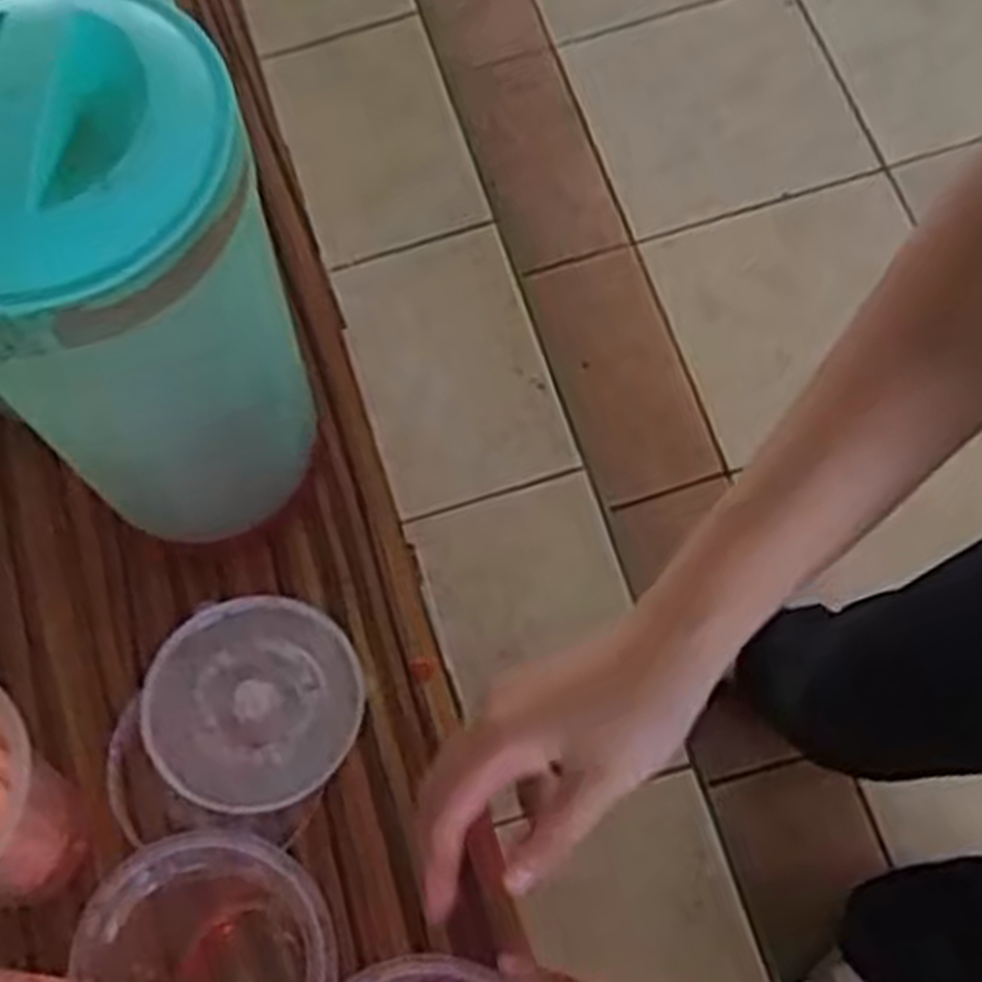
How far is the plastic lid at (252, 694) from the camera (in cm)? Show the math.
Endpoints: (137, 700), (367, 700)
Real size ≈ 9.8 cm
Apparent size = 367 - 137 = 230 px
Focal length ≈ 1280 px
Depth = focal length · real size / apparent size = 1280 · 9.8 / 230 = 54.5 cm
